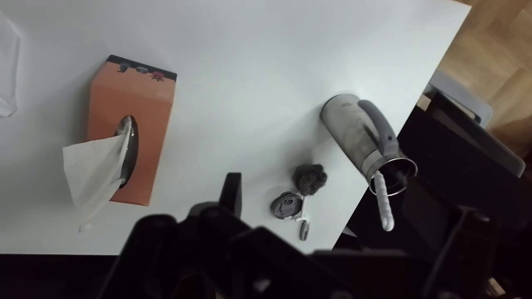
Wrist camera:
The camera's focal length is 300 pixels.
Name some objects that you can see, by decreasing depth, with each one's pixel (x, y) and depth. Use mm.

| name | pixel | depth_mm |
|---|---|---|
| black chair | [440, 108] | 954 |
| black chair | [454, 169] | 861 |
| white plastic bag | [9, 40] | 489 |
| white stirring stick | [387, 218] | 421 |

